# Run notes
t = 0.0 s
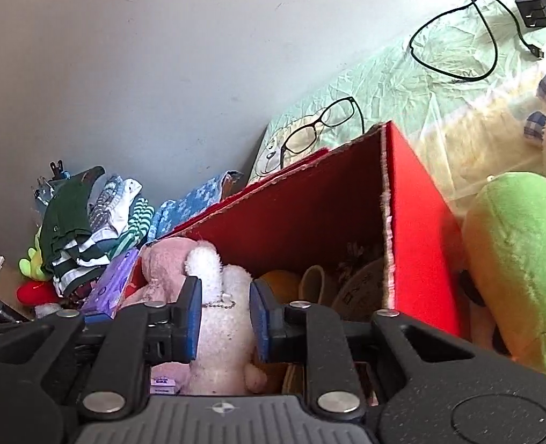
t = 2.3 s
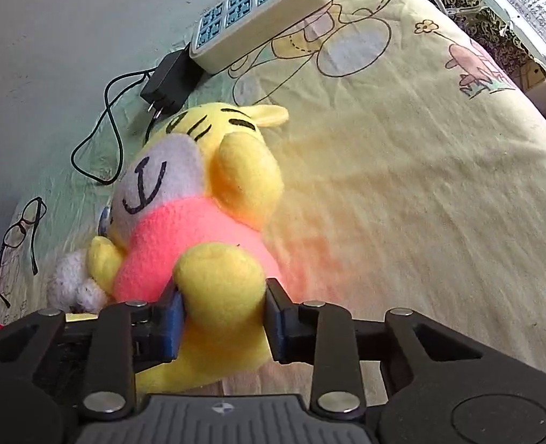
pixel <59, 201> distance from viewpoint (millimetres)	540
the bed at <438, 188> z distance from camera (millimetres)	190
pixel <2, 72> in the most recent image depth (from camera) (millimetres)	512
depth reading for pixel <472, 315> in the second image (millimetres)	153
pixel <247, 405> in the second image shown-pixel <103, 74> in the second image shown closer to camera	pixel <247, 405> in the second image shown
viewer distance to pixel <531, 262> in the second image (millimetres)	145
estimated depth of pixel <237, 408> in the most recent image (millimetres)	58
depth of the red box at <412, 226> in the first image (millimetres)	210
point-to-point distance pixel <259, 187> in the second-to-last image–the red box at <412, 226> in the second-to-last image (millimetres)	143
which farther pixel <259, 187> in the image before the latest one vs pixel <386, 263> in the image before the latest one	pixel <259, 187> in the image before the latest one
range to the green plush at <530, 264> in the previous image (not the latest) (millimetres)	189
